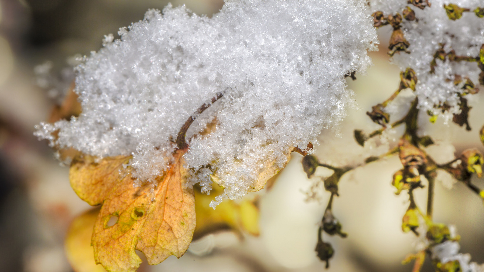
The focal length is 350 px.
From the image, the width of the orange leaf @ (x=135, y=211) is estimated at 20mm.
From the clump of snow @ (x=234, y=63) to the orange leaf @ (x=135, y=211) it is 25mm.
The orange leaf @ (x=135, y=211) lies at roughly 50mm from the camera.
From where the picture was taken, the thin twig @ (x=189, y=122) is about 50mm away.
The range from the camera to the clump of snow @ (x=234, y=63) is 49mm.
